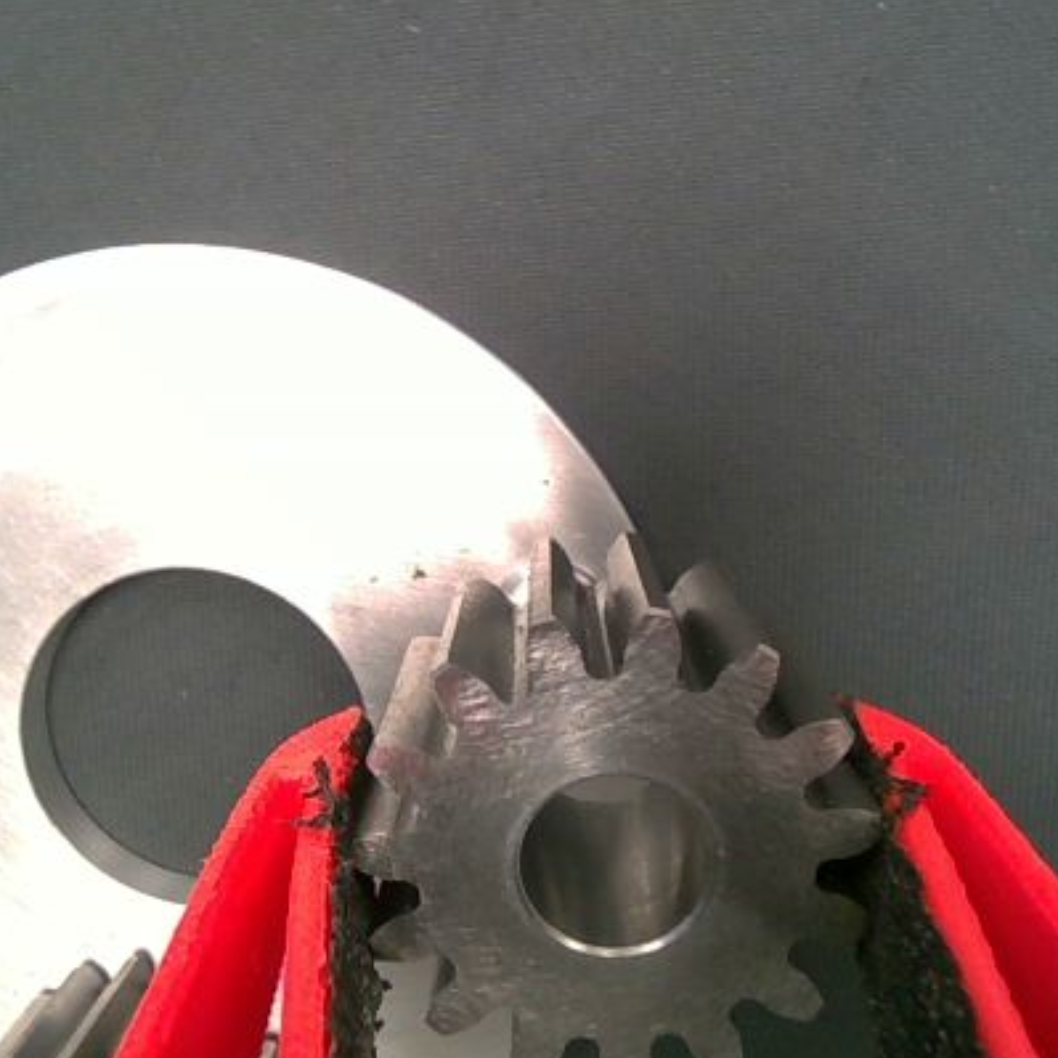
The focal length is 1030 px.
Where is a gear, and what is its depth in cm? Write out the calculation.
Location: (611, 818)
Edges: (440, 975), (778, 677)
Apparent size = sqrt((778 - 440)^2 + (975 - 677)^2) = 451 px
Real size: about 3.7 cm
Depth = focal length * real size / apparent size = 1030 * 3.7 / 451 = 8.5 cm
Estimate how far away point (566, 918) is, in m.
0.082
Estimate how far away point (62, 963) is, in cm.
14.6
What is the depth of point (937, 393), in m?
0.134
